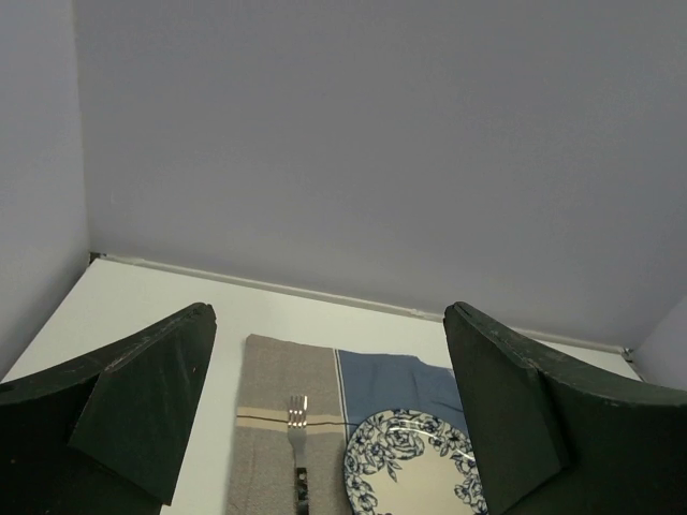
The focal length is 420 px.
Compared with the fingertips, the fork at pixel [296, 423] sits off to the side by 5.9 cm to the left.
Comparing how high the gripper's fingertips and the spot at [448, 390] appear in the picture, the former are higher.
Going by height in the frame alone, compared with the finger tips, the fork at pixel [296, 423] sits lower.
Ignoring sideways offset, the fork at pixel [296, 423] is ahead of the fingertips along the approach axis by 10.2 cm.
